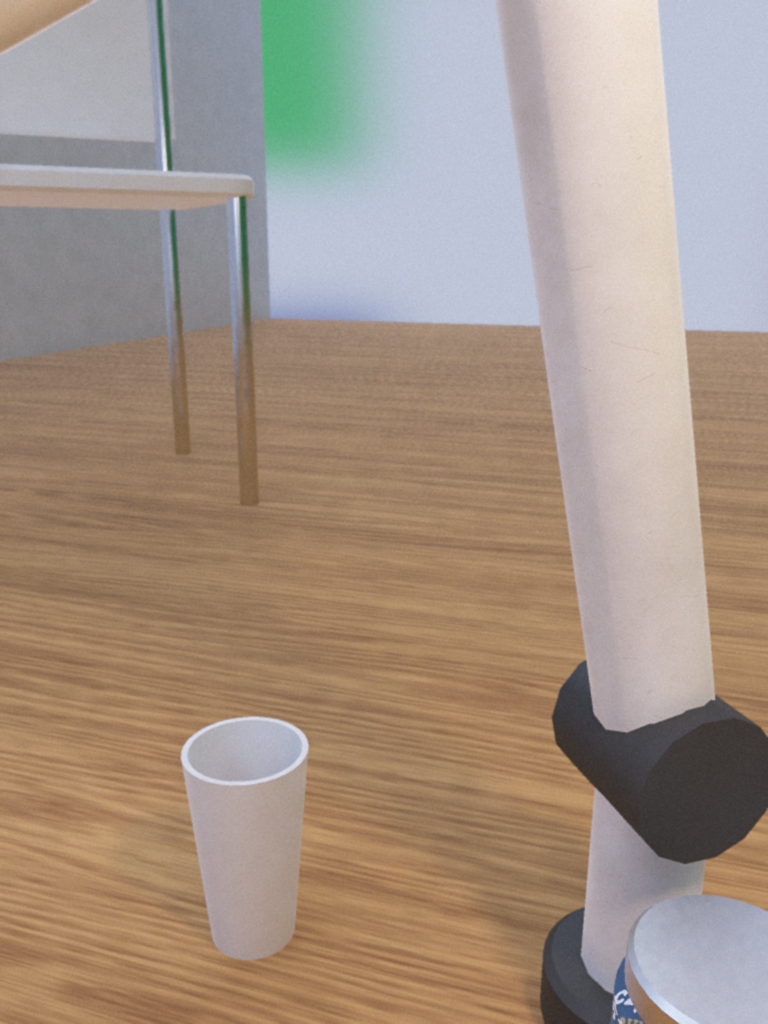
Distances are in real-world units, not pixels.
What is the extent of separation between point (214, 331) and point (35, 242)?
3.693 ft

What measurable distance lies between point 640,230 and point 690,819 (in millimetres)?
231

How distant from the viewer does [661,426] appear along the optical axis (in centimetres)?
31.5

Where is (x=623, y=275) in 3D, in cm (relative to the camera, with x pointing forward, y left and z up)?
(29.6, -8.1, 8.0)

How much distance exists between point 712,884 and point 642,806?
227mm

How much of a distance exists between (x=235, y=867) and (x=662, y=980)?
0.23m

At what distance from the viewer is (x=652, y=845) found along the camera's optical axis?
0.35 m

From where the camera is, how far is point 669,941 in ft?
0.97

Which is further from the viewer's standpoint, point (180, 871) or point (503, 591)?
point (503, 591)

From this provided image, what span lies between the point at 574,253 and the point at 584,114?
4.3cm

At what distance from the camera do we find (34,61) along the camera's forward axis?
4.502 ft

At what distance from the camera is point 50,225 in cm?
317.5

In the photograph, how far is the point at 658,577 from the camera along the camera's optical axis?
1.096 feet

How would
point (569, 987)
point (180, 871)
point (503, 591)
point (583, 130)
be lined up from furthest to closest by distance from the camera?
point (503, 591) → point (180, 871) → point (569, 987) → point (583, 130)

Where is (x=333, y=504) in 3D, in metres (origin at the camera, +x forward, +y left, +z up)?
(1.312, 0.075, 0.011)

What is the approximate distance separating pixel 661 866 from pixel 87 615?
0.68 metres

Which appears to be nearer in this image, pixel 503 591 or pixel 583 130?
pixel 583 130

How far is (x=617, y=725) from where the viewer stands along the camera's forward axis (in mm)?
367

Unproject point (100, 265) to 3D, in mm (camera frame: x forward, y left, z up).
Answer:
(3470, 1117, 972)

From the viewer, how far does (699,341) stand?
3.75m

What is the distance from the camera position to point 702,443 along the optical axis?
5.711 ft

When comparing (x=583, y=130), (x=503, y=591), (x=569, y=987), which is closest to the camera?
(x=583, y=130)

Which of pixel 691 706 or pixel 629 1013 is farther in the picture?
pixel 691 706
